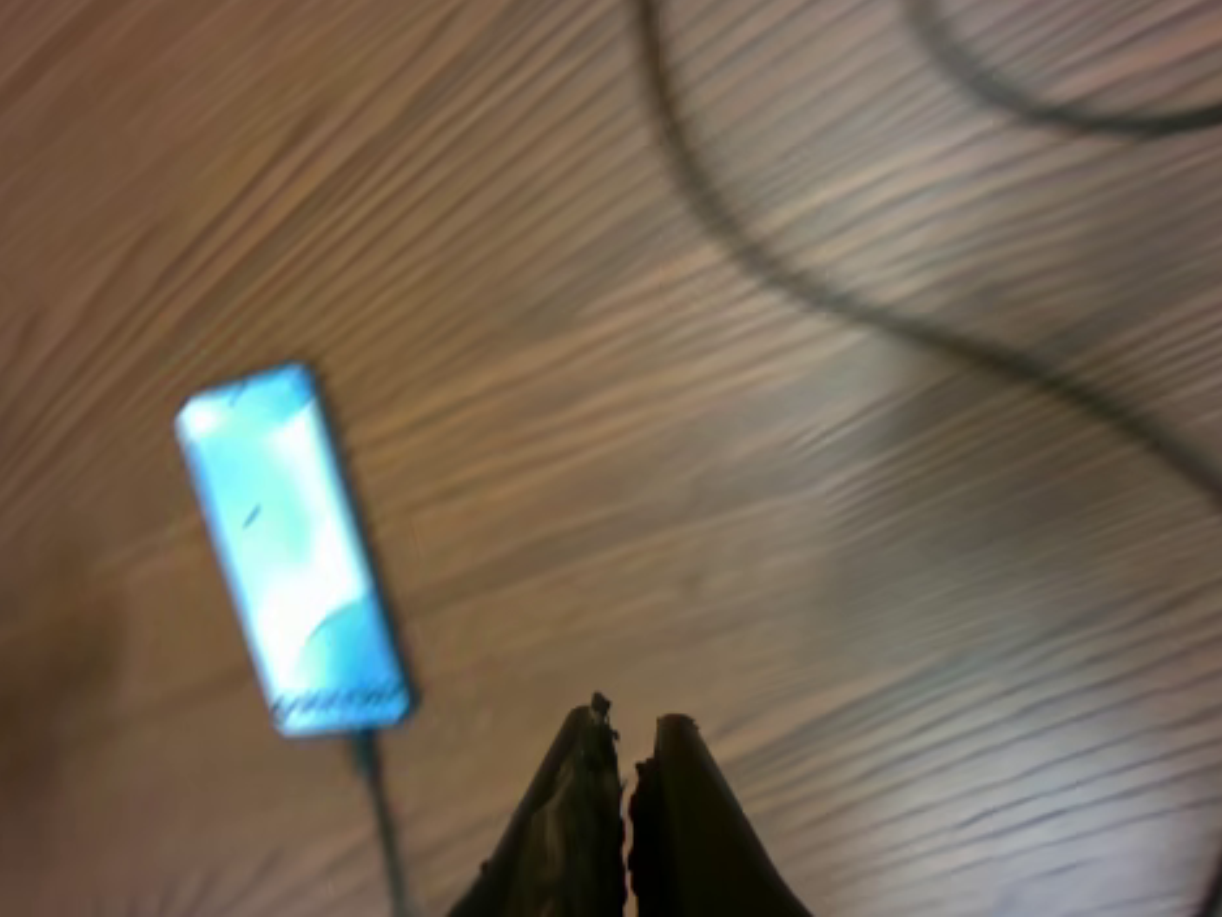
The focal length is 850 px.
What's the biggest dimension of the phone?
approximately 15.9cm
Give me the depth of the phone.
approximately 35.8cm
